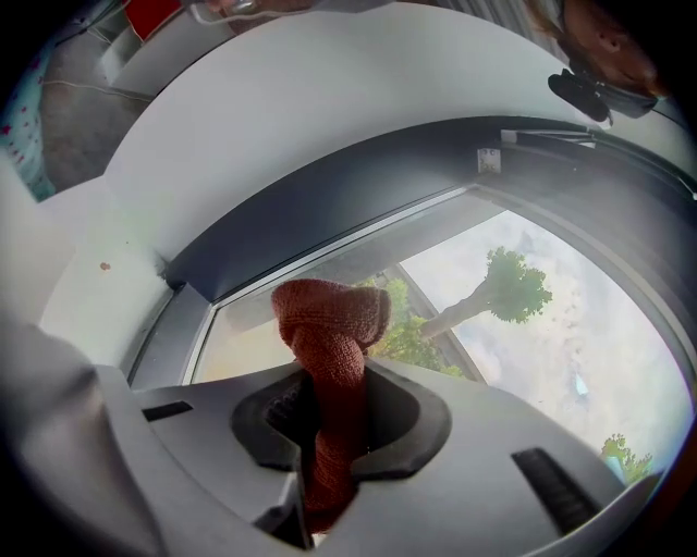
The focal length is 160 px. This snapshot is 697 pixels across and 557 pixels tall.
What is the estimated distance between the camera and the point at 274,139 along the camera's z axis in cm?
19.0

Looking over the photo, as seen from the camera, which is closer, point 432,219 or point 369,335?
point 369,335

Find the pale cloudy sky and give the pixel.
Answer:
[566, 327]

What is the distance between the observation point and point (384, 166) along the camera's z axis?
0.208 m

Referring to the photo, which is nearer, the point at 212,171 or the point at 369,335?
the point at 369,335

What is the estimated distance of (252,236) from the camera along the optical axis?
0.760 ft

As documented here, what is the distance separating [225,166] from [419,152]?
0.966 ft

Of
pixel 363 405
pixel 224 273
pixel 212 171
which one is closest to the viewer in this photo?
pixel 363 405

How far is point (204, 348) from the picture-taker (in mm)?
222

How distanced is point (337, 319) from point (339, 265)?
195mm

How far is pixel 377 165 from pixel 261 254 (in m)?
0.221

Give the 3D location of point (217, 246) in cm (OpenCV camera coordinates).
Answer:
(-20.6, -4.6, 22.6)

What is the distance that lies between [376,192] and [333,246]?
4.24 inches

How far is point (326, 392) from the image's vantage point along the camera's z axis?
0.071m

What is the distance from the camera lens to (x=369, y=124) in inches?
7.88

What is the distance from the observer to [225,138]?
170 millimetres

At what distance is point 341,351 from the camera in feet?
0.248

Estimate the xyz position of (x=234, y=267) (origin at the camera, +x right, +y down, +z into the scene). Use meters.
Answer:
(-0.189, -0.013, 0.251)
